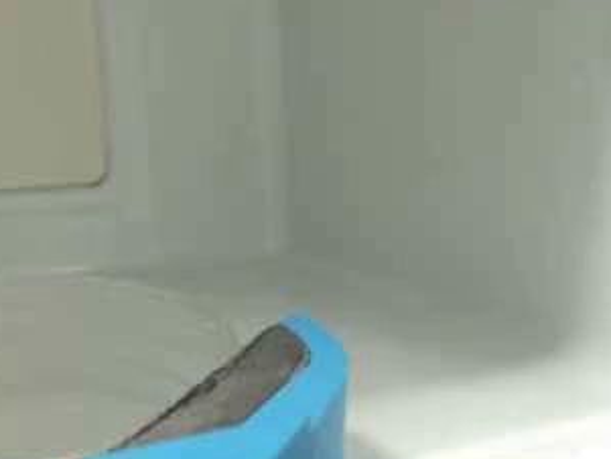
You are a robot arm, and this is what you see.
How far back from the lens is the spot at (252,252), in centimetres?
38.2
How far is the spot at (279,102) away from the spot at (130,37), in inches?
2.6
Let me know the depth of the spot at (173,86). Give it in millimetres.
362
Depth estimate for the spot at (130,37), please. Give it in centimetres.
35.4
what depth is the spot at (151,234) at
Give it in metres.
0.367
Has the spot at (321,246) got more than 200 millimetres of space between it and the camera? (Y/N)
Y.
